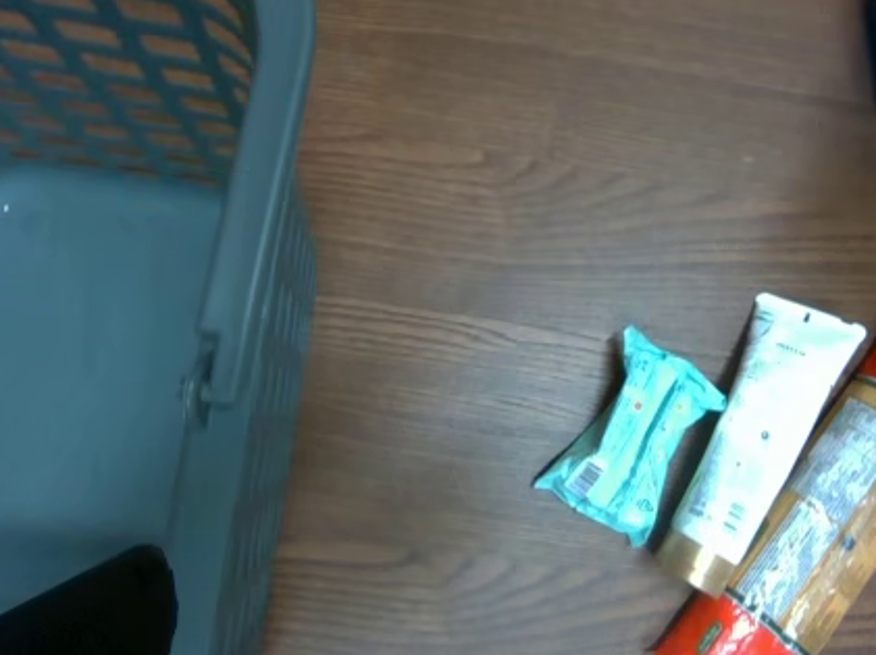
> whats the distance gripper tips -> the teal packet
(in cm) Answer in JSON.
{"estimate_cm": 35.6}
> whats the distance gripper tips -> the tube @ (804, 342)
(in cm) Answer in JSON.
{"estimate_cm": 41.9}
